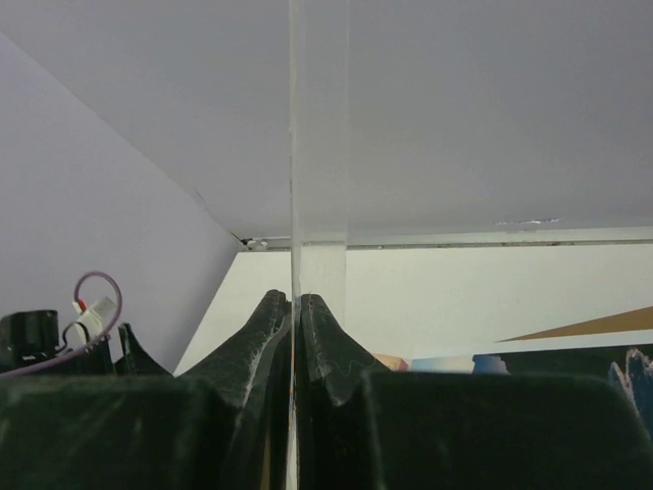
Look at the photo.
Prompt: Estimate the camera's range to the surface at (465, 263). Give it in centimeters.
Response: Its depth is about 70.7 cm.

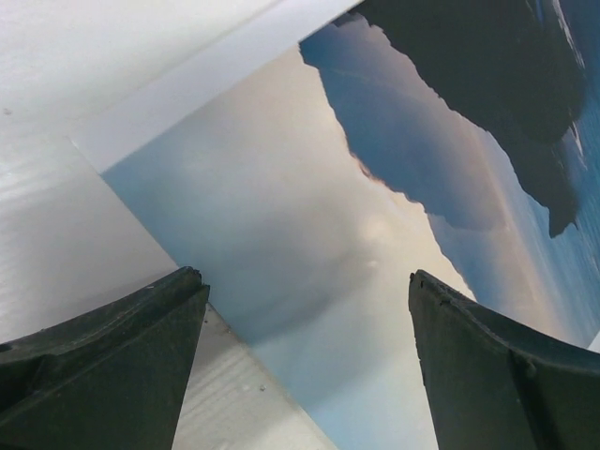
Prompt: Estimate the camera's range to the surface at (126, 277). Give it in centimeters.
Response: Its depth is about 14.1 cm.

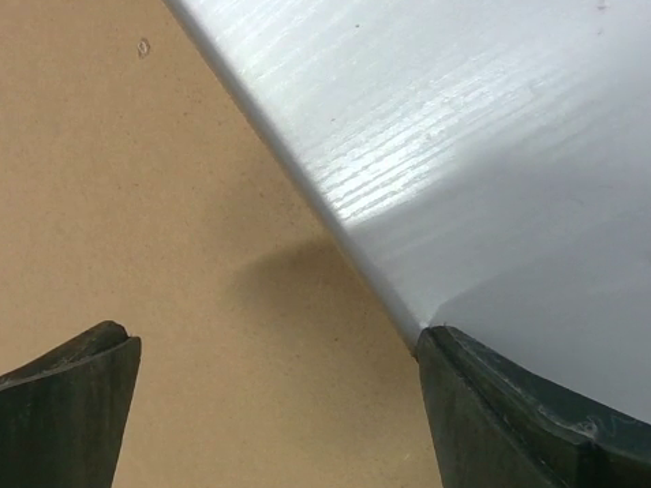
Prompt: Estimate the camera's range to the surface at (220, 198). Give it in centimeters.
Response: Its depth is about 17.0 cm.

